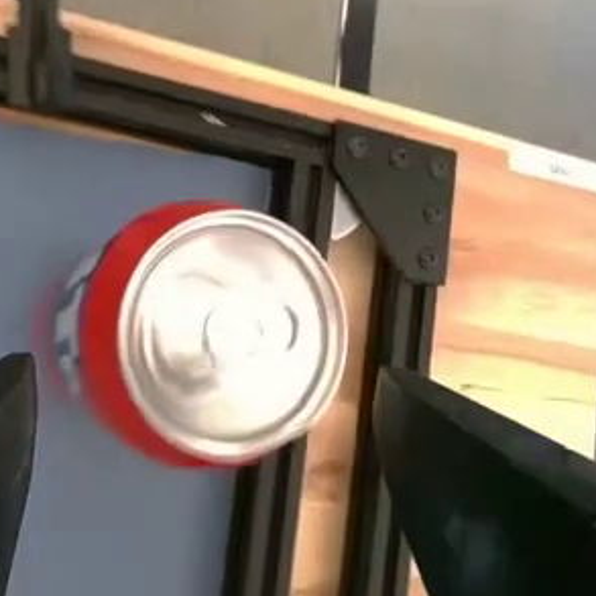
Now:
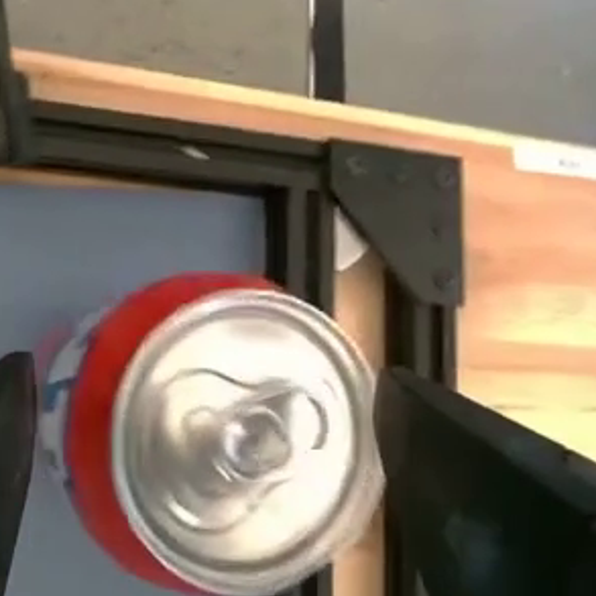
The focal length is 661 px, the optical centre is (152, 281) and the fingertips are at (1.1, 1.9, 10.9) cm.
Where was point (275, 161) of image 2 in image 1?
[286, 136]
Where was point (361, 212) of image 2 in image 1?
[358, 190]
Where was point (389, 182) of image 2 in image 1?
[387, 165]
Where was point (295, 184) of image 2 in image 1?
[302, 158]
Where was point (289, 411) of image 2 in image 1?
[268, 321]
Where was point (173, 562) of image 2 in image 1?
[169, 432]
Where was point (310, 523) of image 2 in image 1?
[282, 410]
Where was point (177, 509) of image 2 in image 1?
[172, 390]
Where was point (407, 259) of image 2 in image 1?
[396, 237]
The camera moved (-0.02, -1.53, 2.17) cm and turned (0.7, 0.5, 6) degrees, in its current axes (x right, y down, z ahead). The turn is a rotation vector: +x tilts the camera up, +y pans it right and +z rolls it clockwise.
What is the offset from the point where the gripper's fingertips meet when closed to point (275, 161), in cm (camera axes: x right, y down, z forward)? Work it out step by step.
In image 1: (286, 136)
Lens distortion: small
With the camera's turn undone = (286, 136) rotated by (-0.7, -0.5, -6) degrees = (264, 132)
Disparity in y = 132 - 161 = -29 px
Pixels from centre = 132 - 281 = -149 px
Depth = (focal length · move down - pixels from centre · move ahead) / disparity = (661 · (-1.53) - (-149) · 2.17) / (-29) = (-1011.33 - (-323.33)) / (-29) = -688 / (-29) = 23.7 cm
Right of the camera = (x - centre x) · depth / focal length = (275 - 152) · 23.7 / 661 = 4.4 cm
Down from the camera = (y - centre y) · depth / focal length = (161 - 281) · 23.7 / 661 = -4.3 cm
From the fingertips = (right, down, depth) - fingertips = (4.4, -4.3, 23.7) - (1.1, 1.9, 10.9) = (3.3, -6.2, 12.8) cm
Between the fingers? no
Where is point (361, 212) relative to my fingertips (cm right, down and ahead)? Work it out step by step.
In image 1: (358, 190)
Lens distortion: small
With the camera's turn undone = (358, 190) rotated by (-0.7, -0.5, -6) degrees = (341, 178)
Disparity in y = 178 - 212 = -34 px
Pixels from centre = 178 - 281 = -103 px
Depth = (focal length · move down - pixels from centre · move ahead) / disparity = (661 · (-1.53) - (-103) · 2.17) / (-34) = (-1011.33 - (-223.51)) / (-34) = -787.82 / (-34) = 23.2 cm
Right of the camera = (x - centre x) · depth / focal length = (361 - 152) · 23.2 / 661 = 7.3 cm
Down from the camera = (y - centre y) · depth / focal length = (212 - 281) · 23.2 / 661 = -2.4 cm
From the fingertips = (right, down, depth) - fingertips = (7.3, -2.4, 23.2) - (1.1, 1.9, 10.9) = (6.2, -4.3, 12.3) cm
Between the fingers? no
